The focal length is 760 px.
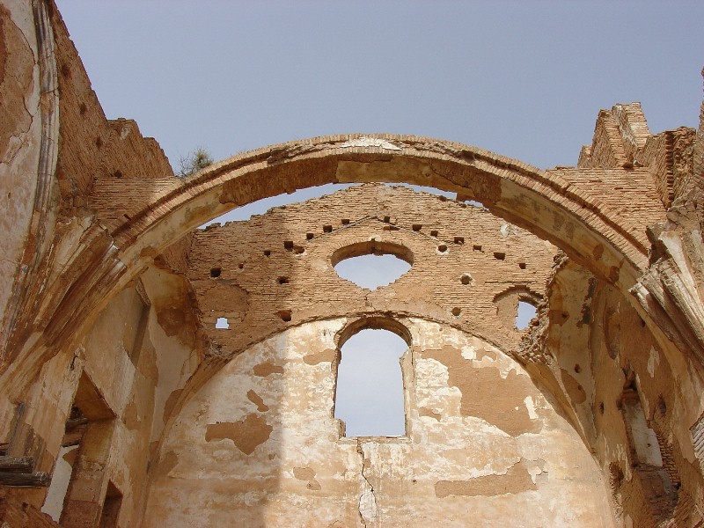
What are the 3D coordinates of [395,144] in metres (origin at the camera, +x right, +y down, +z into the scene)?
(0.48, -1.32, 8.42)

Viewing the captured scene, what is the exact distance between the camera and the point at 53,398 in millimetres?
7082

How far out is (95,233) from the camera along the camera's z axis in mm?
7160

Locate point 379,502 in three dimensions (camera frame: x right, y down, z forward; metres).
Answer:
(0.33, 2.86, 9.14)

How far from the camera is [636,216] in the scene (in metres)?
7.49

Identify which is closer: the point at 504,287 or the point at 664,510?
the point at 664,510

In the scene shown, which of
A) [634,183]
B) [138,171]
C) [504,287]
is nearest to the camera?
[634,183]

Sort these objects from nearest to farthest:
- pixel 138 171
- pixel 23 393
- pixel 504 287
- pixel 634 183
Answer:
pixel 23 393, pixel 634 183, pixel 138 171, pixel 504 287

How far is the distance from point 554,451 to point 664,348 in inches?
120

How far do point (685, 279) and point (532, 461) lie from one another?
3930 millimetres

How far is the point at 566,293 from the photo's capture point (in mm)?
9492

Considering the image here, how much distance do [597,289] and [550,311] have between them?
0.67m

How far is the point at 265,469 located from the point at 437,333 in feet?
10.1

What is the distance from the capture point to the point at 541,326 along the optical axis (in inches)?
393

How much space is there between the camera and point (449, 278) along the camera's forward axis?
11.6 meters

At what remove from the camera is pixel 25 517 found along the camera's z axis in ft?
20.2

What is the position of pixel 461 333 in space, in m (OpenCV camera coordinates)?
(1.56, 0.98, 10.83)

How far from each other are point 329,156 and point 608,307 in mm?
3818

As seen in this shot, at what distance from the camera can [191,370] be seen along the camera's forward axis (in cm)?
1023

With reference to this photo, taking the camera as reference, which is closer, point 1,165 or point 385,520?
point 1,165

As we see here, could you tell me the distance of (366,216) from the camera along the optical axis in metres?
12.6

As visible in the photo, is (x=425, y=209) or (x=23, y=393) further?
(x=425, y=209)

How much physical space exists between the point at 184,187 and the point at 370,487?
425cm
